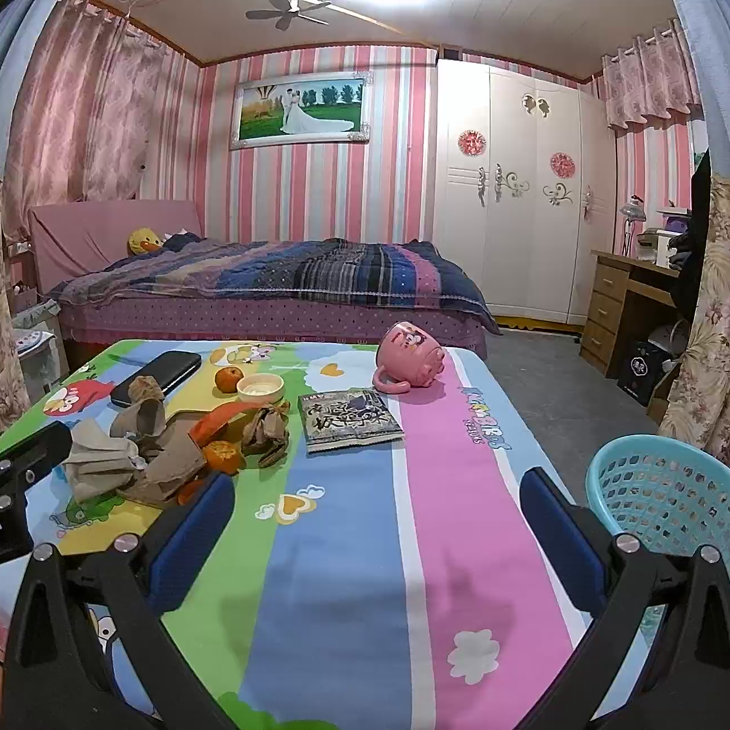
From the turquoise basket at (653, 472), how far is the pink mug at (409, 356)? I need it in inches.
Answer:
14.6 inches
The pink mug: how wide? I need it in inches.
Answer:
3.4 inches
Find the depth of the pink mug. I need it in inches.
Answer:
17.5 inches
